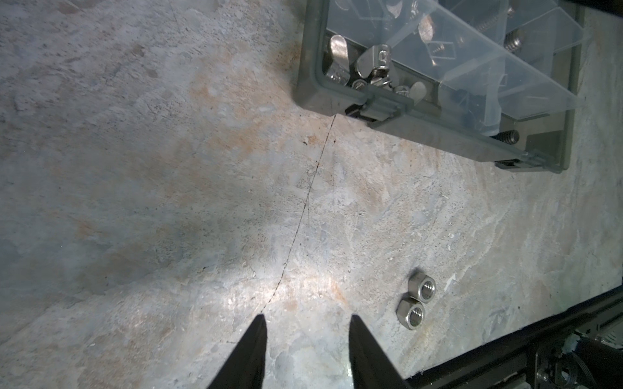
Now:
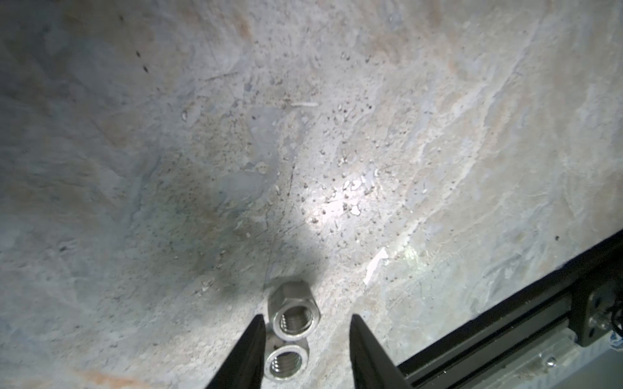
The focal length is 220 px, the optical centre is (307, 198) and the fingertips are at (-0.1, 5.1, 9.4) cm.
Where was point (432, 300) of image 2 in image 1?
[467, 319]
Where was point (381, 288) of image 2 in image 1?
[449, 298]
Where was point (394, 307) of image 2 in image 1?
[452, 313]
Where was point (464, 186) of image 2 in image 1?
[486, 257]
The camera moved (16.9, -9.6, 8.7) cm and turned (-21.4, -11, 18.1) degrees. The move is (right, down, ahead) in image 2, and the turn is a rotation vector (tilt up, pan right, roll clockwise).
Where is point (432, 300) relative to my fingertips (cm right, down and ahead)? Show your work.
In image 1: (467, 319)
Lens distortion: small
Corrected for the turn = (467, 319) rotated by (21.4, 11, -18.1) degrees = (544, 175)
Parallax in y = 175 − 300 = -125 px
Pixels from centre = 175 − 198 = -23 px
Depth = (focal length × move down − pixels from centre × move ahead) / parallax = (220 × (-9.6) − (-23) × 8.7) / (-125) = (-2112 − (-200.1)) / (-125) = -1911.9 / (-125) = 15.3 cm
Right of the camera ≈ 8.7 cm
Down from the camera ≈ 6.6 cm
From the fingertips = (right, down, depth) − fingertips = (8.7, 6.6, 15.3) − (-0.1, 5.1, 9.4) = (8.8, 1.5, 5.9) cm
Would closing now pinch that exact spot? no
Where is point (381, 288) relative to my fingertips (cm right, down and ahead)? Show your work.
In image 1: (449, 298)
Lens distortion: small
Corrected for the turn = (449, 298) rotated by (21.4, 11, -18.1) degrees = (521, 160)
Parallax in x = 521 − 381 = 140 px
Pixels from centre = 521 − 307 = 214 px
Depth = (focal length × move right − pixels from centre × move ahead) / parallax = (220 × 16.9 − 214 × 8.7) / 140 = (3718 − 1861.8) / 140 = 1856.2 / 140 = 13.3 cm
Right of the camera ≈ 4.5 cm
Down from the camera ≈ 5.1 cm
From the fingertips = (right, down, depth) − fingertips = (4.5, 5.1, 13.3) − (-0.1, 5.1, 9.4) = (4.6, 0.0, 3.9) cm
Would closing now pinch that exact spot? no
